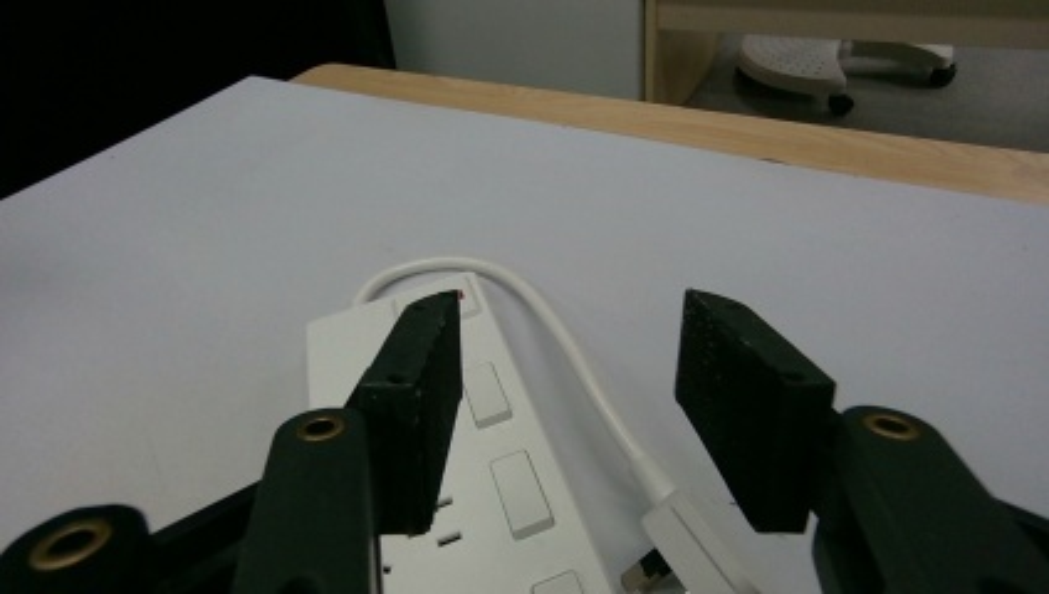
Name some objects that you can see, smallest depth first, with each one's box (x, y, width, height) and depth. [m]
white power strip: [307, 272, 307, 322], 0.172 m
office chair: [0, 0, 396, 198], 0.787 m
office chair: [737, 35, 220, 81], 1.532 m

